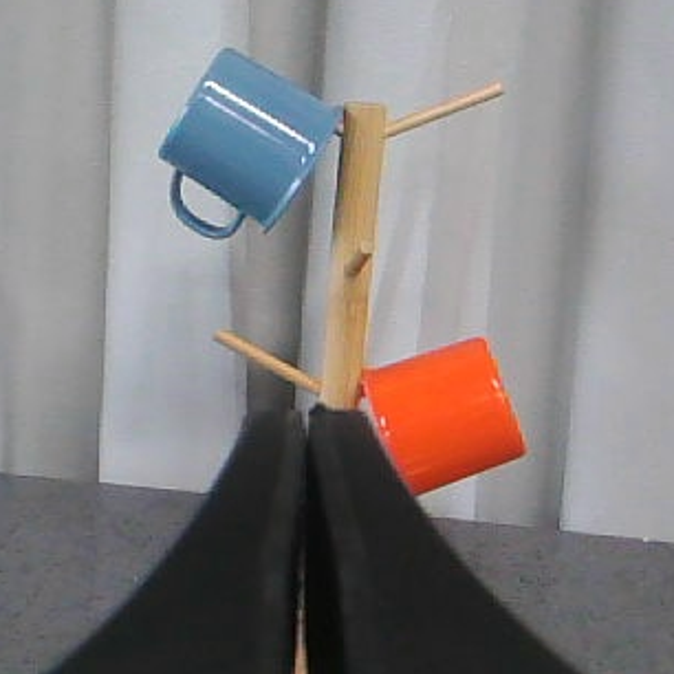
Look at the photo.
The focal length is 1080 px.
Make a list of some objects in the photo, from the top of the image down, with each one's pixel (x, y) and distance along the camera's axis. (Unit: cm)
1. blue mug: [247, 133]; 50.5 cm
2. orange mug: [446, 415]; 53.6 cm

